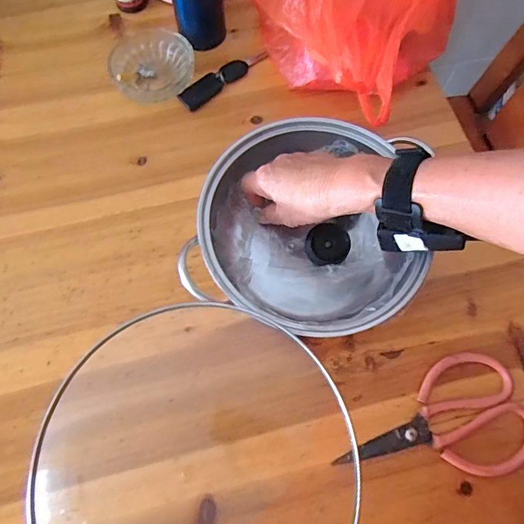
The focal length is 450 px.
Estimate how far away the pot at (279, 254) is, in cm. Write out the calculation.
Endpoints: (179, 254), (432, 254)
True size ≈ 25.4 cm
Size in the image = 432 - 179 = 253 px
Distance = focal length * true size / size in the image = 450 * 25.4 / 253 = 45.2 cm
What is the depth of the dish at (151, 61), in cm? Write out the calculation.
Endpoints: (108, 66), (194, 66)
True size ≈ 11.0 cm
Size in the image = 194 - 108 = 86 px
Distance = focal length * true size / size in the image = 450 * 11.0 / 86 = 57.6 cm
